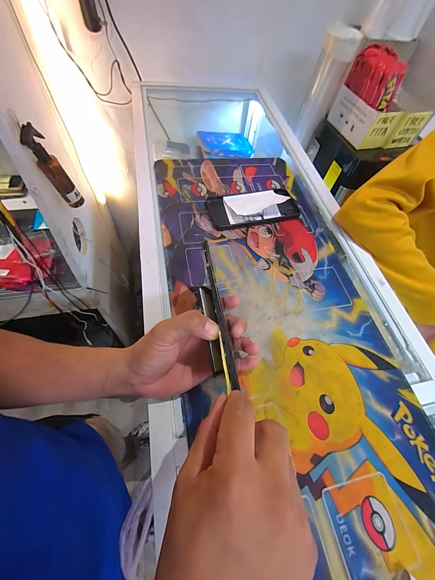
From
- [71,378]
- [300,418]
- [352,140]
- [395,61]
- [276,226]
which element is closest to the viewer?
[71,378]

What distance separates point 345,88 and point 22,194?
3.426 ft

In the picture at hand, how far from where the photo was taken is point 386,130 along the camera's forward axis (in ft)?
2.13

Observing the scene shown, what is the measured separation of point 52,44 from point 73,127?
0.20m

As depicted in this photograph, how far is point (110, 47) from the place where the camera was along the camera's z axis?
0.62 meters

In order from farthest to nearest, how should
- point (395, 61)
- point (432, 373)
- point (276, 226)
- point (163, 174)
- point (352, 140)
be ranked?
point (352, 140) → point (395, 61) → point (163, 174) → point (276, 226) → point (432, 373)

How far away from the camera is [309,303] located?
14.61 inches

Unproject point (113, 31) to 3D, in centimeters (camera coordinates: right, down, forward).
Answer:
(-25.9, -64.6, 59.8)

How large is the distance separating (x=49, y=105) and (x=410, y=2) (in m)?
0.93

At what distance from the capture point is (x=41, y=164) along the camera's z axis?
46.5cm

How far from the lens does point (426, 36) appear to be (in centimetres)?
63.6

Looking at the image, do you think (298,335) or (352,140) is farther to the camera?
(352,140)

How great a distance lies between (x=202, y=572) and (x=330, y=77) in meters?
0.91

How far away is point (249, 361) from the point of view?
0.967 ft

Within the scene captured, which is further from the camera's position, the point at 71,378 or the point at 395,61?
the point at 395,61

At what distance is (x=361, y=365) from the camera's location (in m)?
0.33

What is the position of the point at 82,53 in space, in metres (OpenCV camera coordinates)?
(-0.355, -0.621, 0.628)

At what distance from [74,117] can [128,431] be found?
1.25 metres

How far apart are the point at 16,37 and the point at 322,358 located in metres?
0.82

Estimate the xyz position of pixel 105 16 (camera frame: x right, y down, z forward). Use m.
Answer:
(-0.269, -0.657, 0.574)

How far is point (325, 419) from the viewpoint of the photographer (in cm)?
28.8

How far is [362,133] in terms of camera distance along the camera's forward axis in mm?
664

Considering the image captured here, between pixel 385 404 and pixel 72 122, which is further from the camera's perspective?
pixel 72 122
